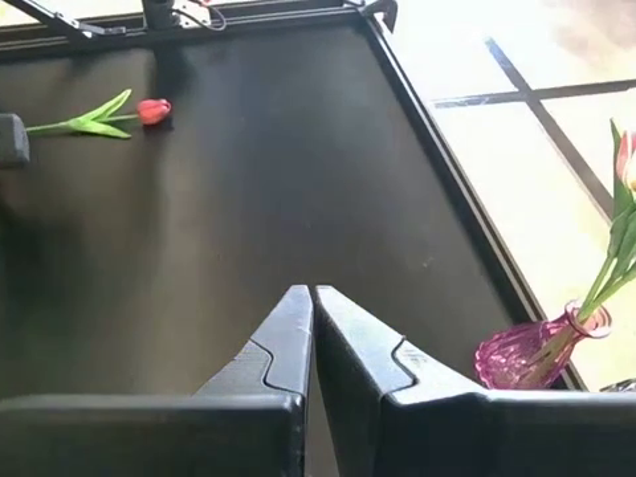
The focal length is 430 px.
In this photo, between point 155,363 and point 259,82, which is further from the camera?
point 259,82

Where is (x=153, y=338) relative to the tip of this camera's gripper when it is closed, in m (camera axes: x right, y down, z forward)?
(-0.185, 0.094, 0.357)

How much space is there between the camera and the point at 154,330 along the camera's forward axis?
0.472 m

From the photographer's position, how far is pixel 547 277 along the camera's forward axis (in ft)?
5.250

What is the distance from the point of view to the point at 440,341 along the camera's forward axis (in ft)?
1.657

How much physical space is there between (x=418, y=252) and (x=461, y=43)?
2.327 m

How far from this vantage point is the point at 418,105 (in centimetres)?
71.8

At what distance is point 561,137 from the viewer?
2.074 meters

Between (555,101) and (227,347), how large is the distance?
2.325m

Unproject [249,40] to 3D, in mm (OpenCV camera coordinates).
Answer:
(-136, -391, 837)

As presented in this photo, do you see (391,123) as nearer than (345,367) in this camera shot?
No

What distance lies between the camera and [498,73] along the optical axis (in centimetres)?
234.4

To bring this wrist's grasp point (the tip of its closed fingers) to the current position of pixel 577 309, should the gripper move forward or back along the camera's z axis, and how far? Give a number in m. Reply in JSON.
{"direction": "forward", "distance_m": 0.269}

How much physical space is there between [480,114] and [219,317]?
197.8cm

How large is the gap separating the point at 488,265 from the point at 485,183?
1.388 m

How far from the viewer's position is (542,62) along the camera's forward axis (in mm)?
2435

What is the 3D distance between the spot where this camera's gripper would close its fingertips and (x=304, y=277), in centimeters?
42.6

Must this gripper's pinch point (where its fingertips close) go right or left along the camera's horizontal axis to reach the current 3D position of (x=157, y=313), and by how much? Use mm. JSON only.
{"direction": "left", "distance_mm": 187}

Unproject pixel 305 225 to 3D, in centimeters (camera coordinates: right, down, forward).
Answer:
(-1.9, -1.7, 58.2)

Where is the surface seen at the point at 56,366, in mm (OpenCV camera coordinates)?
(-280, 137, 435)

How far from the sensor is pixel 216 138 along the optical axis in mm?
665

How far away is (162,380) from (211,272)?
14.0cm

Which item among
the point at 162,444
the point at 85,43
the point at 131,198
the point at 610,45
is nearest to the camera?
the point at 162,444

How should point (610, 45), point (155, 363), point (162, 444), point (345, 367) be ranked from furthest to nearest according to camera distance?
point (610, 45), point (155, 363), point (345, 367), point (162, 444)

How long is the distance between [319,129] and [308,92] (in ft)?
0.324

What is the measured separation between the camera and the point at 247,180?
0.618 m

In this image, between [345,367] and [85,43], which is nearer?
[345,367]
